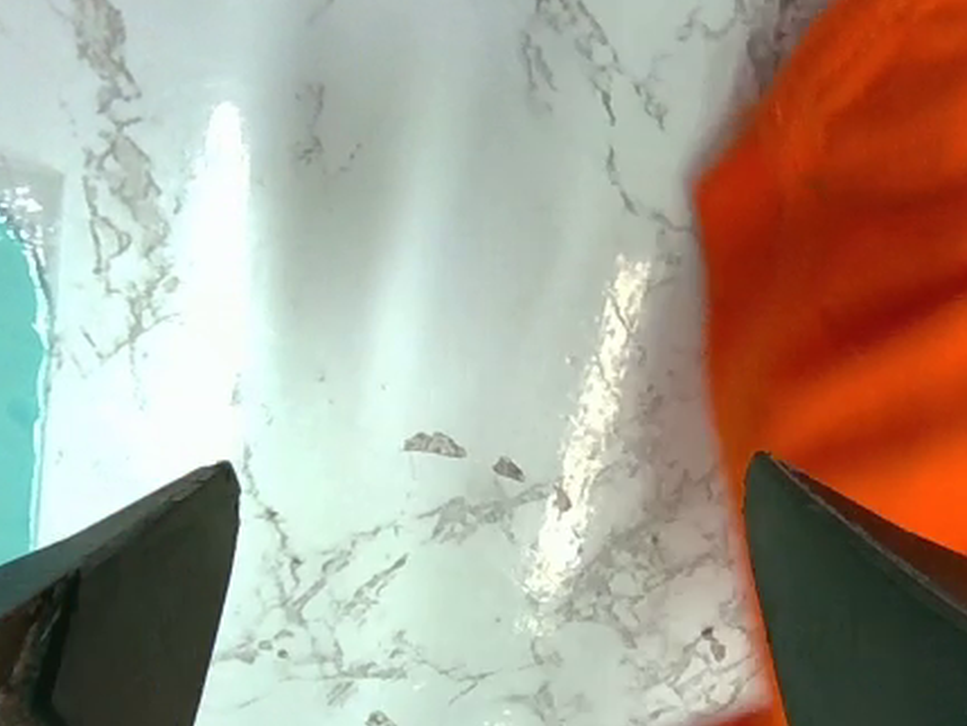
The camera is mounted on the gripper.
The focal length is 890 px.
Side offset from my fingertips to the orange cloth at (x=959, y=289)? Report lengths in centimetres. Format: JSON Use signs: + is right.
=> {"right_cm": 10.9}
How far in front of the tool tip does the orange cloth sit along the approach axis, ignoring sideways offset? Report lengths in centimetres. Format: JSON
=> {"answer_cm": 6.3}
